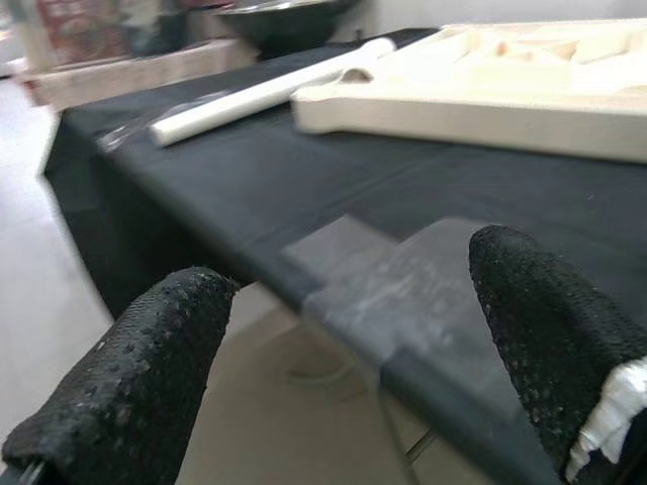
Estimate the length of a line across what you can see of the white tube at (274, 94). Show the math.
True size ≈ 3.0 cm
Edge pixels: (269, 81), (278, 104)
Size in pixels = √((278 − 269)² + (104 − 81)²) = 25 px
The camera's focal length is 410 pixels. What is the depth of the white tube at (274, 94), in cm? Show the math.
Distance from the camera = focal length × true size / size in pixels = 410 × 3.0 / 25 = 49.2 cm
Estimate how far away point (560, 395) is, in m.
0.067
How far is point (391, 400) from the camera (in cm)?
17.9
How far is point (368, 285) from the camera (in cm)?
21.9
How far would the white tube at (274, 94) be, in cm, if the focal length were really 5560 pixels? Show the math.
Distance from the camera = focal length × true size / size in pixels = 5560 × 3.0 / 25 = 667.2 cm
